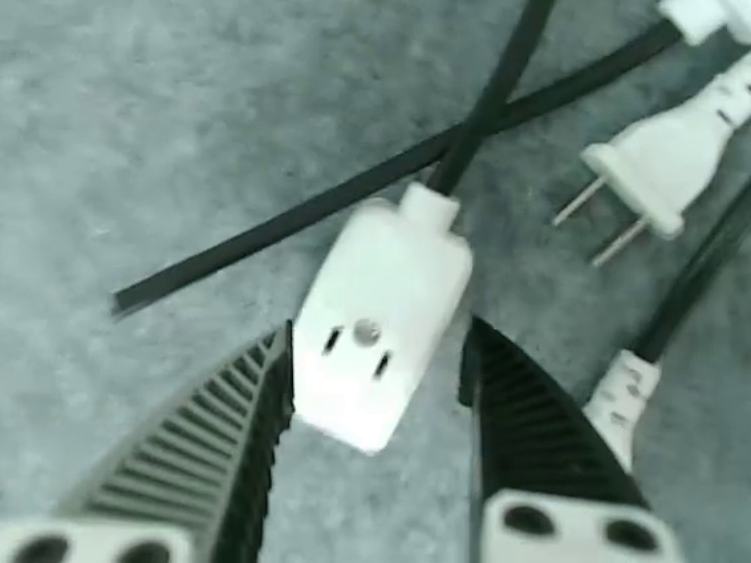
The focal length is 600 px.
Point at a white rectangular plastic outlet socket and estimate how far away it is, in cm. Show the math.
Position in the image: (388, 286)
Edge pixels: (317, 429), (435, 193)
Size in pixels = sqrt((435 - 317)^2 + (429 - 193)^2) = 264 px
True size ≈ 6.4 cm
Depth = focal length * true size / size in pixels = 600 * 6.4 / 264 = 14.5 cm
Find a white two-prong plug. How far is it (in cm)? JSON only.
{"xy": [665, 166], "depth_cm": 14.6}
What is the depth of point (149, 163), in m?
0.166
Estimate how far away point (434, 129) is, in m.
0.159
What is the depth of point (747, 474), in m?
0.156
